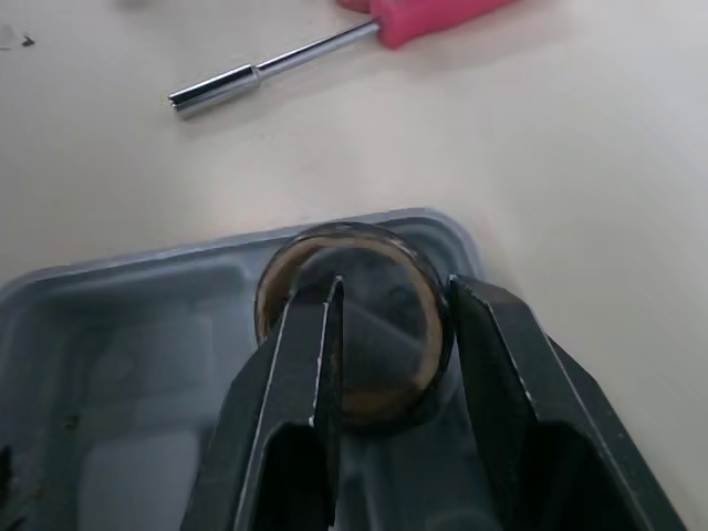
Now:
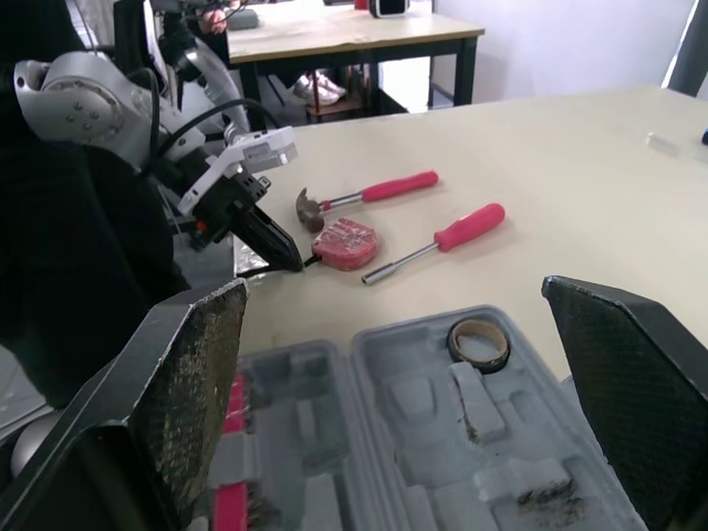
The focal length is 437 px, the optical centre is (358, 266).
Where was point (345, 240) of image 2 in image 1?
out of view
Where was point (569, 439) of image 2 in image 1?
out of view
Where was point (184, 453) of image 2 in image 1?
on the gripper
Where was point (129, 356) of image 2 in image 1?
on the gripper
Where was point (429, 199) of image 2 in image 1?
out of view
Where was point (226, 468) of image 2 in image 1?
out of view
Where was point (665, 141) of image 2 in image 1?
out of view
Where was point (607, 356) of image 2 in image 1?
on the gripper
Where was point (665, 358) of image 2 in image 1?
on the gripper
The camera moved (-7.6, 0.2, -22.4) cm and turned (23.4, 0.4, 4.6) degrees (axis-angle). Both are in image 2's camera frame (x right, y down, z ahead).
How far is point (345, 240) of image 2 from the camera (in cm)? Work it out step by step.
Match in image 1: out of view, so can't triangulate
Estimated depth ≈ 40.9 cm
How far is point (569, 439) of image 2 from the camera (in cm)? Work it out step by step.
Match in image 1: out of view, so can't triangulate
Estimated depth ≈ 24.2 cm
